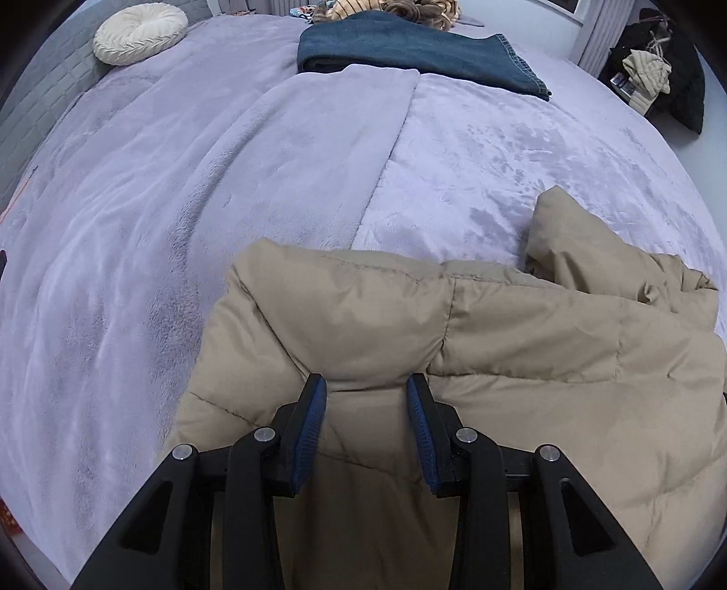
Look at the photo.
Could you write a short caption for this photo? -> A two-armed gripper view reaches toward a tan puffy garment spread on a lilac bed.
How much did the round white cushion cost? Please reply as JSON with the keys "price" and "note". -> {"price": null, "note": "The photo doesn't show what the cushion cost, so I can't tell."}
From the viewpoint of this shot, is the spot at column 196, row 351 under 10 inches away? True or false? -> True
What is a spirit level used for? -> It is used to check whether a surface is perfectly horizontal or vertical.
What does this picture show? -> Black gripper fingers with blue inner pads are at a tan padded garment on a pale purple bed, with folded dark blue fabric and a round white cushion farther back.
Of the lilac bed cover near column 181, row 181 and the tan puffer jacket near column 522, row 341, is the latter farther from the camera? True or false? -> False
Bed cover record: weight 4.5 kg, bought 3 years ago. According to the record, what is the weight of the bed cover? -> 4.5 kg
